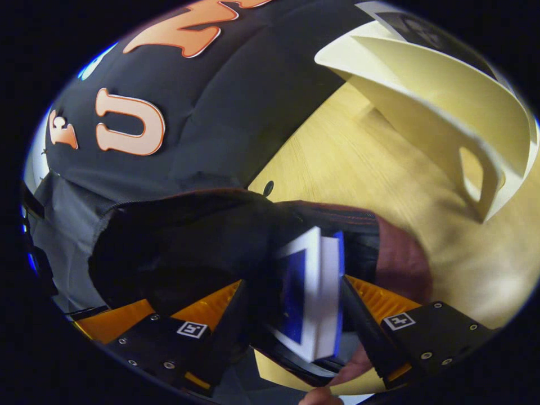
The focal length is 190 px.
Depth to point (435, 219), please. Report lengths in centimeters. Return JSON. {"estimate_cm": 15.1}
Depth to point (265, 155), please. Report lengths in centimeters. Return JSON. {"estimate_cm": 60.5}
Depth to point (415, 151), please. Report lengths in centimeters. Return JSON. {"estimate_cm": 19.5}
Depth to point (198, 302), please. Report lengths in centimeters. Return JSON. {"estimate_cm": 9.8}
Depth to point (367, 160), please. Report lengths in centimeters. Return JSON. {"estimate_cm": 27.4}
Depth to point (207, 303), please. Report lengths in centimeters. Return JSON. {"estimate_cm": 9.9}
